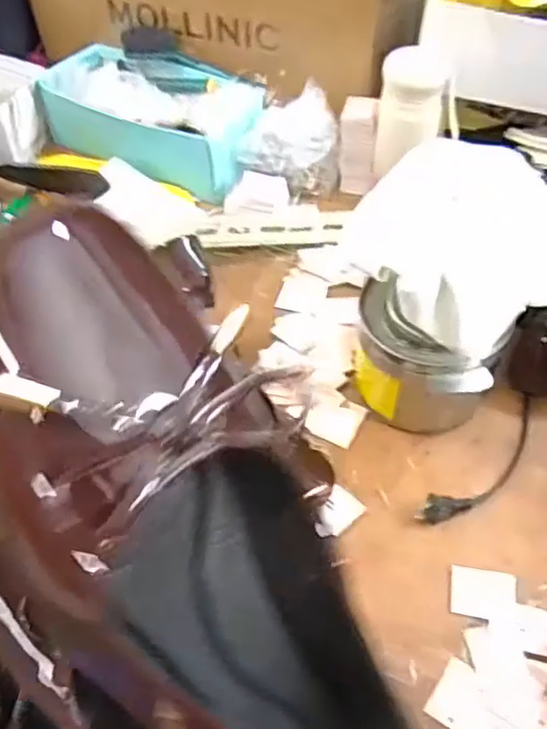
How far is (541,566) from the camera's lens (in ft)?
1.736

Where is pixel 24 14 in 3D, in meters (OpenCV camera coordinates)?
(-0.350, -0.487, 0.988)

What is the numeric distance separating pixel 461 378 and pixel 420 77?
0.383 meters

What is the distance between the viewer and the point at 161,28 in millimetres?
925

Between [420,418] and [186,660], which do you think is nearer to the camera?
[186,660]

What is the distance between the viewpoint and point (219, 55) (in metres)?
0.906

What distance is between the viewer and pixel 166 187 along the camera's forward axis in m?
0.884

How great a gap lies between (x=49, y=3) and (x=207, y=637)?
1.025 metres

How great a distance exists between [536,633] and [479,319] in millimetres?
253

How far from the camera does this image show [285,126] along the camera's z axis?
2.797 ft

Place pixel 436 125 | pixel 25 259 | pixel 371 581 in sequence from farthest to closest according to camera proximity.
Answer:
pixel 436 125, pixel 371 581, pixel 25 259

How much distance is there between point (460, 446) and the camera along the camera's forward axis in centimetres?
61.6

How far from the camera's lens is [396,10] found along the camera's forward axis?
95.0 cm

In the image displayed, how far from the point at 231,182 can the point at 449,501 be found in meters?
0.512

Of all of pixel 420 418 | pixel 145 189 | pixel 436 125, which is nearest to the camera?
pixel 420 418

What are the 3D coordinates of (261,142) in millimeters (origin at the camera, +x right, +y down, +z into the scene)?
(-14, -276, 862)

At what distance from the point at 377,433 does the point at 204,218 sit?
1.171 feet

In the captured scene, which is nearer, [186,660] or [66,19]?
[186,660]

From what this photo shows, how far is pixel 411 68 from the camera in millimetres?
759

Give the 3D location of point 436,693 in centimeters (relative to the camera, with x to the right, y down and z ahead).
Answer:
(12.6, 25.3, 46.5)

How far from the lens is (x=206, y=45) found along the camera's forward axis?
0.910m

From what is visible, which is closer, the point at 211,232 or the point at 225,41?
the point at 211,232

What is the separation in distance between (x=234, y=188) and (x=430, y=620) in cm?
57.4
